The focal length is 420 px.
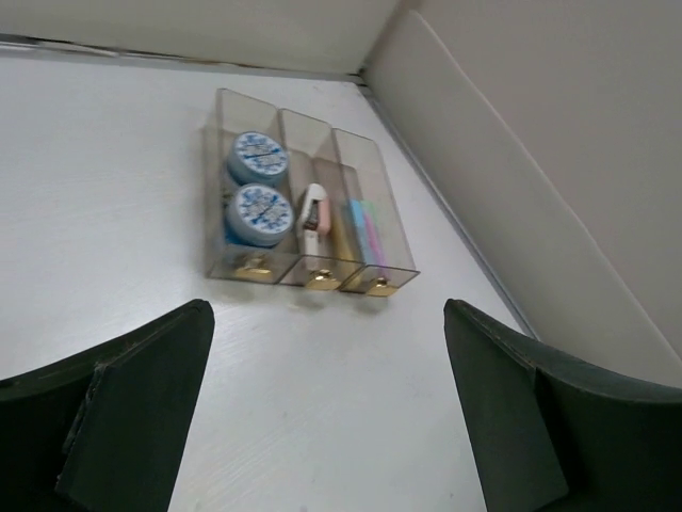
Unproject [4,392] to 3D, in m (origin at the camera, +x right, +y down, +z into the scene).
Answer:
(-0.057, 0.022, 0.069)

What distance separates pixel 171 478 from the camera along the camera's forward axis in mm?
114

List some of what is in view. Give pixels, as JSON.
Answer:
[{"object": "clear three-slot bin", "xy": [362, 160]}]

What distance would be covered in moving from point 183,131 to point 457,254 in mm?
453

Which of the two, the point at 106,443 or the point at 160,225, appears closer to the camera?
the point at 106,443

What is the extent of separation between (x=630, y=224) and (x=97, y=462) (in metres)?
0.70

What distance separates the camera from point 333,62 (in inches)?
30.53

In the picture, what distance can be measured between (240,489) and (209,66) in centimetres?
56.1

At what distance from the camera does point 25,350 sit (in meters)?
0.32

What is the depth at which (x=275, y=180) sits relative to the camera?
45.5 centimetres

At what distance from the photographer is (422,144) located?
79.7 cm

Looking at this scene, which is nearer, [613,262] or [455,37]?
[613,262]

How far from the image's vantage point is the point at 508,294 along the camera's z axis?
0.74m

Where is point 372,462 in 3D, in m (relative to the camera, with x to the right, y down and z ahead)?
(0.029, 0.203, 0.422)

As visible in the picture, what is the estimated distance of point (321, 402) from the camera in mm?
425

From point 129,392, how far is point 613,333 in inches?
29.04

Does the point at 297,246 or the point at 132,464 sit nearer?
the point at 132,464

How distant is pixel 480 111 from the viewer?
0.71 metres
